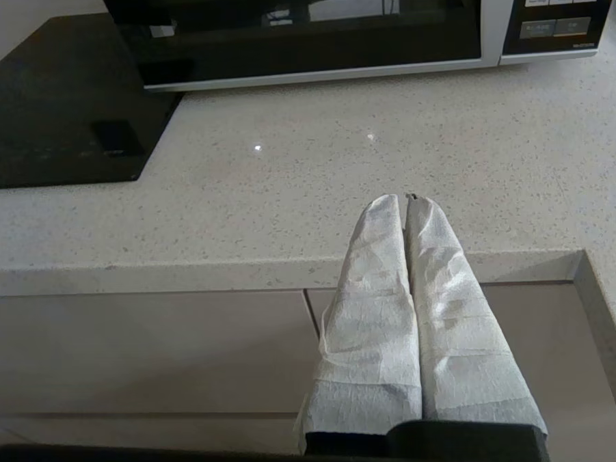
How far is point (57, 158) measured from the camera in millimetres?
455

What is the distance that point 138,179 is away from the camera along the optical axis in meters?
0.412

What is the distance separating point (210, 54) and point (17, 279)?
27.2cm

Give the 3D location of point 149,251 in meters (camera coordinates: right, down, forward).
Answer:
(-0.121, 0.016, 0.357)

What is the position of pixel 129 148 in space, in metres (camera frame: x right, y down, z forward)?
(-0.167, -0.078, 0.439)

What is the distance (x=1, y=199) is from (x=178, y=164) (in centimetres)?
16.6

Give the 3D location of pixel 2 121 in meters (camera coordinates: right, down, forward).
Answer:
(-0.332, -0.119, 0.522)

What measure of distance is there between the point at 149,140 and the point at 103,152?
0.045 metres

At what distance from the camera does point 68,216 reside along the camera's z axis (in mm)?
399

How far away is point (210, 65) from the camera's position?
0.474 m

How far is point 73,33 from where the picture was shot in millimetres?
629

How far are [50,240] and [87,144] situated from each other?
0.388 ft

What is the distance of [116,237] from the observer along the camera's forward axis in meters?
0.371

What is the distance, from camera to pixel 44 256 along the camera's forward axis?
1.241ft

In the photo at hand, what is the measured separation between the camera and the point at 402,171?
0.381m

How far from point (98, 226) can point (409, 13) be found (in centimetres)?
34.0

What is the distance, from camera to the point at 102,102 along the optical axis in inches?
19.76

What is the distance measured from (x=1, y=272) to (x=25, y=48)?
39.1 centimetres
